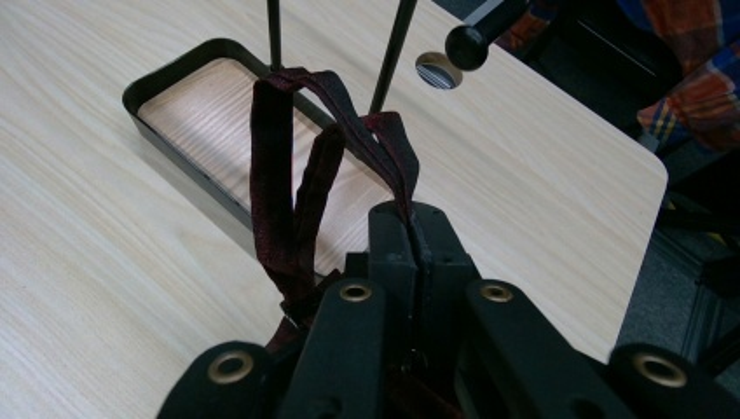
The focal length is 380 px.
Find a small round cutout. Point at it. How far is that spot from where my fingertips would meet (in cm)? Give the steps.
Where the fingertips would meet: pixel (399, 231), depth ≈ 11.2 cm
Small round cutout: pixel (437, 70), depth ≈ 37.7 cm
Forward = object depth − fingertip depth = 37.7 − 11.2 = 26.5 cm
Right of the fingertips ≈ 5.9 cm
Down from the fingertips ≈ -14.4 cm
Straight-line distance = √(forward² + right² + down²) = √(26.5² + 5.9² + (-14.4)²) = 30.7 cm
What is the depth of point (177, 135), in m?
0.275
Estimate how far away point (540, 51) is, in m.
1.207
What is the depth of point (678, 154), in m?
1.179
